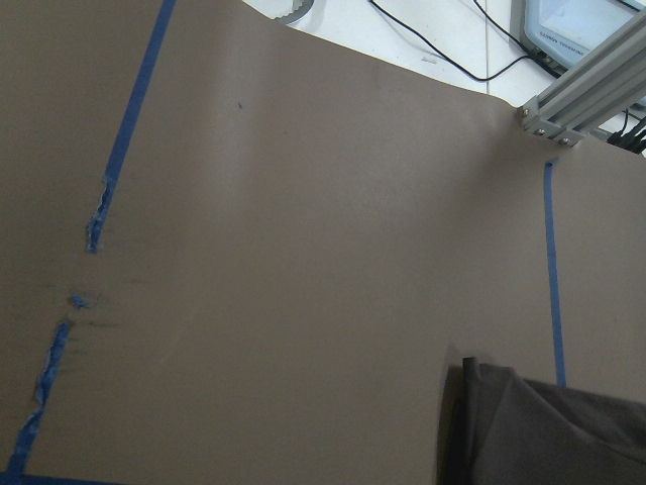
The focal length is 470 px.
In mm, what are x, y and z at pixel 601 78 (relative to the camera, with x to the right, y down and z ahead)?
(249, -150, 420)

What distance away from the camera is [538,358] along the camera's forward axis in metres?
0.41

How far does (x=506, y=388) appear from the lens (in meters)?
0.39

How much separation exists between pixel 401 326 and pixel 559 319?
0.542 ft

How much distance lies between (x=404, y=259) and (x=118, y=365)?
0.23m

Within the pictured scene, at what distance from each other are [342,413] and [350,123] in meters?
0.25

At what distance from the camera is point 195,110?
384 mm

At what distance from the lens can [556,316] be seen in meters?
0.43

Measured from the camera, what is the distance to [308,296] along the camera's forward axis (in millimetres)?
363

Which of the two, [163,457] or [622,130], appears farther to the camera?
[622,130]

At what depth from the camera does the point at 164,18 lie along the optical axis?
40.2cm

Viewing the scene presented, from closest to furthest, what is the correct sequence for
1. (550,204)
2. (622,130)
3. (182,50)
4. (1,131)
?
(1,131), (182,50), (550,204), (622,130)

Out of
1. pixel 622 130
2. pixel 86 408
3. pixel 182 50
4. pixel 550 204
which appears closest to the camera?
pixel 86 408

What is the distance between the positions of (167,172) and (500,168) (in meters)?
0.32

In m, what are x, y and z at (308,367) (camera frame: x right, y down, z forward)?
(-0.011, 0.090, 0.345)

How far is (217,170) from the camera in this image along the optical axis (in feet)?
1.22

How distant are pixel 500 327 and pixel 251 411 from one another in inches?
8.87

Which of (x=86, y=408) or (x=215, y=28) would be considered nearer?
(x=86, y=408)

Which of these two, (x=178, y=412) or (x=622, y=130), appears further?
(x=622, y=130)

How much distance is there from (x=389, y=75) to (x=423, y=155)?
0.09 metres

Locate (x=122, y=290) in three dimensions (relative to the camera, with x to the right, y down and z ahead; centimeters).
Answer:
(-13.7, 3.1, 32.1)

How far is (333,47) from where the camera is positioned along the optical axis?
45.3 cm

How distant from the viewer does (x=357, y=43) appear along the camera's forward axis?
610mm
